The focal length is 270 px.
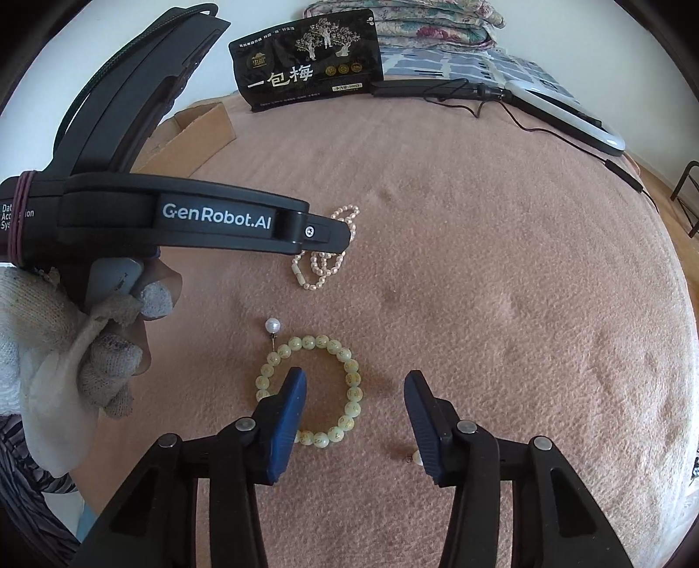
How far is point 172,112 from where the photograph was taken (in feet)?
1.437

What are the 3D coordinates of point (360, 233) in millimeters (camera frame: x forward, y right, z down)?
(180, 6, -48)

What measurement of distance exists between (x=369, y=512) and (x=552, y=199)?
0.270 metres

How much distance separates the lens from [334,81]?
312 mm

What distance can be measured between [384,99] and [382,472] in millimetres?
429

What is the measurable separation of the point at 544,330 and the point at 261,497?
0.187 meters

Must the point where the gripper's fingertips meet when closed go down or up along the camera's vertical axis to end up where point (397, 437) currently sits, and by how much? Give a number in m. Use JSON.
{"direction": "down", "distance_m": 0.029}

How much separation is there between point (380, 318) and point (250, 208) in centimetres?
9.6

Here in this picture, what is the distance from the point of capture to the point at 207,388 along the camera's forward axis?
14.2 cm

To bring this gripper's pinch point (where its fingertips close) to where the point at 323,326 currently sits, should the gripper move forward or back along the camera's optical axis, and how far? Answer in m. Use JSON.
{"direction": "forward", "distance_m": 0.022}

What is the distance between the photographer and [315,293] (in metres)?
0.163

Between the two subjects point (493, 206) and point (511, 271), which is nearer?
point (511, 271)

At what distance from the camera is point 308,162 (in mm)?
237

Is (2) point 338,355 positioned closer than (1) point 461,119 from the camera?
Yes

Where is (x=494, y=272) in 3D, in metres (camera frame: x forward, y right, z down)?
(0.152, 0.090, -0.019)

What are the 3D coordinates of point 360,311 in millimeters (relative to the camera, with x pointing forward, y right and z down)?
(153, 5, 5)

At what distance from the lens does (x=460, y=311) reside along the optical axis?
0.144 metres

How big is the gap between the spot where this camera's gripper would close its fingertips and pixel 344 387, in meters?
0.009

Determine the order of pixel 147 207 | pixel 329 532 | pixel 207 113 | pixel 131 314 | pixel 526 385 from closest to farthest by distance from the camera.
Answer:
pixel 147 207
pixel 131 314
pixel 329 532
pixel 526 385
pixel 207 113

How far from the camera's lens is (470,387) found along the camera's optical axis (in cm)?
12.4

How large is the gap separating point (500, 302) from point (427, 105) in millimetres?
309

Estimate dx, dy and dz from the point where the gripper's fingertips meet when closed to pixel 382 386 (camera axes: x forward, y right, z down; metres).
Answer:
(0.002, 0.015, 0.006)

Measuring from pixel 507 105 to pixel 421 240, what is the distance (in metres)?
0.355

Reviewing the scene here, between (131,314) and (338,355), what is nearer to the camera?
(131,314)

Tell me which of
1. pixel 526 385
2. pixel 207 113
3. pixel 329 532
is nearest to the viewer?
pixel 329 532

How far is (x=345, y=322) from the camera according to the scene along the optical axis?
15.1cm

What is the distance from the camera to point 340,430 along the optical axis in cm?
12.0
